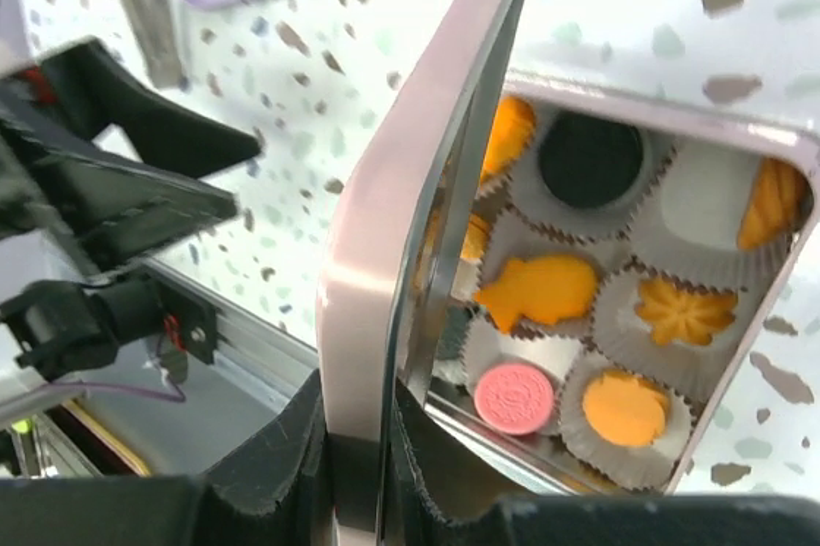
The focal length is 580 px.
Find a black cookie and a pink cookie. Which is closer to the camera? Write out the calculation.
Black cookie: pixel (590, 157), depth ≈ 27.3 cm
Pink cookie: pixel (513, 393), depth ≈ 33.8 cm
Comparison: 27.3 < 33.8
Closer: black cookie
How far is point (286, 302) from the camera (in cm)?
48.9
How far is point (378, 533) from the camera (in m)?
0.128
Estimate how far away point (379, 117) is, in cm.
36.1
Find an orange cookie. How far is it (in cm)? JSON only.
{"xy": [681, 315], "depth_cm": 27.7}
